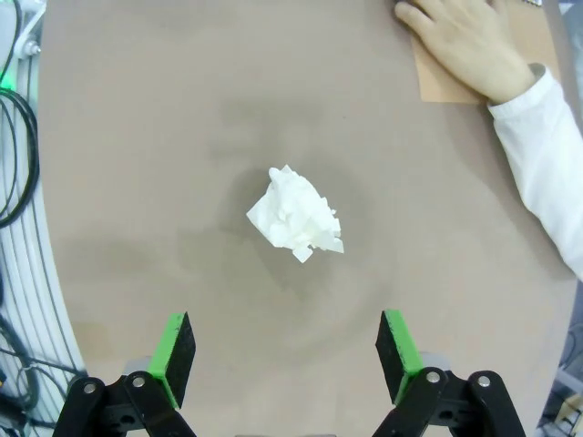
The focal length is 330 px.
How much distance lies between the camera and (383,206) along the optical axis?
27.1 centimetres

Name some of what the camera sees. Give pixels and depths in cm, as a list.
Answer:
- ball (293, 225): 22.4 cm

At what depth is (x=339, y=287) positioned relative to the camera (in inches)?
10.97

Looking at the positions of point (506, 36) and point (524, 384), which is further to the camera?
point (524, 384)

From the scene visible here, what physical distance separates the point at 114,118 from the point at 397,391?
0.272 metres

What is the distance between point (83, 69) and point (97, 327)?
0.773 ft

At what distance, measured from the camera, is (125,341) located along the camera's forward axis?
0.884 feet

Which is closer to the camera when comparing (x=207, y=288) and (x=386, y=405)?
(x=207, y=288)

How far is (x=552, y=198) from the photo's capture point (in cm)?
24.8

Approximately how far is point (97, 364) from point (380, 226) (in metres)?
0.303

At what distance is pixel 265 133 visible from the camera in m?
0.252

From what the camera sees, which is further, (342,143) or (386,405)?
(386,405)

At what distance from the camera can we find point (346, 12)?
0.241m

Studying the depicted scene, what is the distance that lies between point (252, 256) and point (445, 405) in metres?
0.203

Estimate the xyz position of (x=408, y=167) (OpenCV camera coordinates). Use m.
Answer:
(0.100, -0.049, 0.267)

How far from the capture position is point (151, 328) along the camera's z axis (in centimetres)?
26.9

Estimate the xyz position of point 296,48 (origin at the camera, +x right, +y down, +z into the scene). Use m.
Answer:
(0.004, -0.143, 0.243)

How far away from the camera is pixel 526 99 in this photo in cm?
21.7
